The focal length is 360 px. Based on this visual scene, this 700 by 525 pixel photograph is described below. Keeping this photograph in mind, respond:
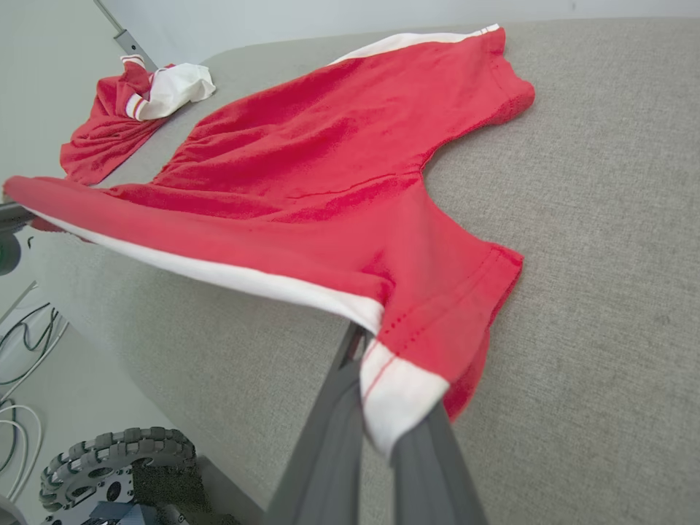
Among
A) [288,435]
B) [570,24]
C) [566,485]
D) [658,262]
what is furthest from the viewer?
[570,24]

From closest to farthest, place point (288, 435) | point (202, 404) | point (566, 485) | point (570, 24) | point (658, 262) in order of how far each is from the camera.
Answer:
point (566, 485) < point (658, 262) < point (288, 435) < point (202, 404) < point (570, 24)

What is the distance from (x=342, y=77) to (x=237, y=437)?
0.316 metres

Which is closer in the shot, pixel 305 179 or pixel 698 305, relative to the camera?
pixel 698 305

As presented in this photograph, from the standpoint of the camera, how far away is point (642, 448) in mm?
138

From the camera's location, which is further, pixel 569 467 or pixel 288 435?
pixel 288 435

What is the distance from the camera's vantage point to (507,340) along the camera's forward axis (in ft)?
0.588

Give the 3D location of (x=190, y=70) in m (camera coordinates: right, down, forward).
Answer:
(-0.225, -0.272, 0.521)

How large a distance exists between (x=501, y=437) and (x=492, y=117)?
0.209m

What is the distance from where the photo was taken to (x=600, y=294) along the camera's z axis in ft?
0.558

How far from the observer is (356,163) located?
10.69 inches

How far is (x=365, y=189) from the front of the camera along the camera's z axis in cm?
24.4

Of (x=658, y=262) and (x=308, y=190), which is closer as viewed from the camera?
(x=658, y=262)

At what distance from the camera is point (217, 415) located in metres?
0.250

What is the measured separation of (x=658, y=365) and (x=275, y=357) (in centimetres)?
21.2

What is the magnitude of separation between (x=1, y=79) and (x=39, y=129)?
0.129 meters

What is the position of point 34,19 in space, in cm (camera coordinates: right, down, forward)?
(-76.5, -59.0, 88.2)

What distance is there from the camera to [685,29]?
249 millimetres

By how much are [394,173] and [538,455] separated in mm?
186

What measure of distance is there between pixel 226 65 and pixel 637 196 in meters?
0.572

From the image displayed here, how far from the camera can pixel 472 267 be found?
7.51 inches

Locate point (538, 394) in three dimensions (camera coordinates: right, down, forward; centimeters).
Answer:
(9.0, 6.4, 16.4)

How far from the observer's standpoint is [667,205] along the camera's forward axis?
0.582 feet
